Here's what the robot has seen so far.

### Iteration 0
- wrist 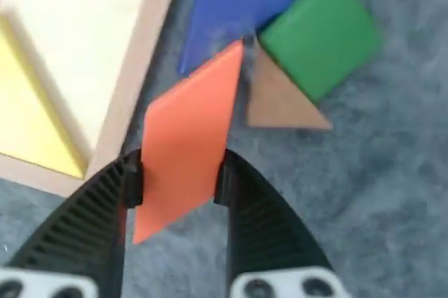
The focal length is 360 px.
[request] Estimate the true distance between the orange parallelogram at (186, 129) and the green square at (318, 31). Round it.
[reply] My estimate is 6 cm.

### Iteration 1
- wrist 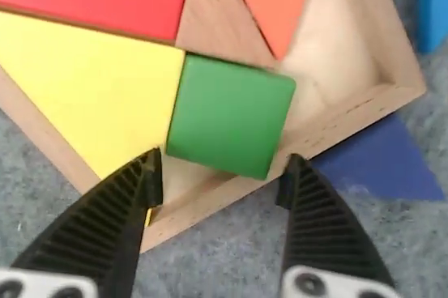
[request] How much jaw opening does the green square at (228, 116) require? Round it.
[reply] Approximately 4 cm.
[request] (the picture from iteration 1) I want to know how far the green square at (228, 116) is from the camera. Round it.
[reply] Estimated at 12 cm.
